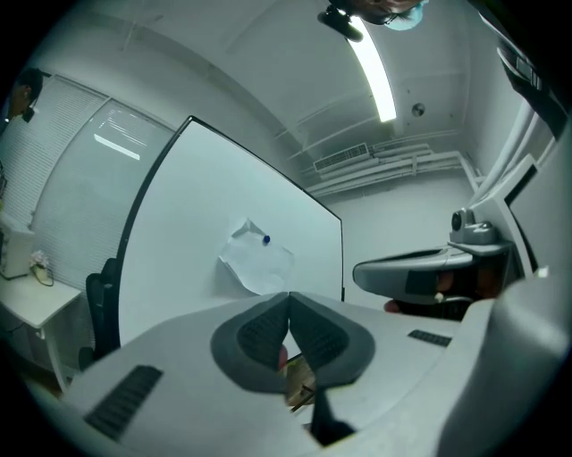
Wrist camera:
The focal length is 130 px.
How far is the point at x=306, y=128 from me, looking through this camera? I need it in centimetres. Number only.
187.5
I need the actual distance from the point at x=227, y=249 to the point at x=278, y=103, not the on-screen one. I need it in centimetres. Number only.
213.6
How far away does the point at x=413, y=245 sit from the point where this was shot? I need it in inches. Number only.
57.9
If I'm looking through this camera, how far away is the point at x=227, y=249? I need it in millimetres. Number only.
388
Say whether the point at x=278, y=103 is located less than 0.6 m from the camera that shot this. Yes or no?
No.
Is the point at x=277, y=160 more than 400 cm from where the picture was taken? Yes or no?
No.
